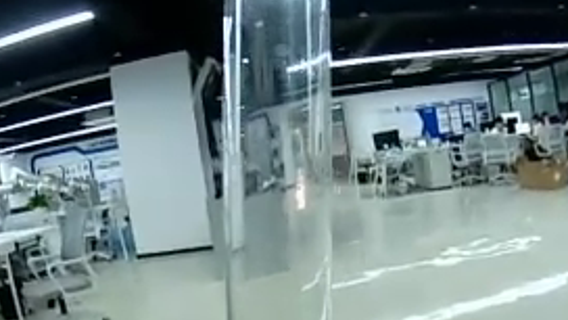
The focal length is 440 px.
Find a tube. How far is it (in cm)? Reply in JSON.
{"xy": [274, 32], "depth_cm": 8.9}
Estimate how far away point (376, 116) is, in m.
5.938
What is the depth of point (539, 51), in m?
5.640
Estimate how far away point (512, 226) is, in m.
3.951
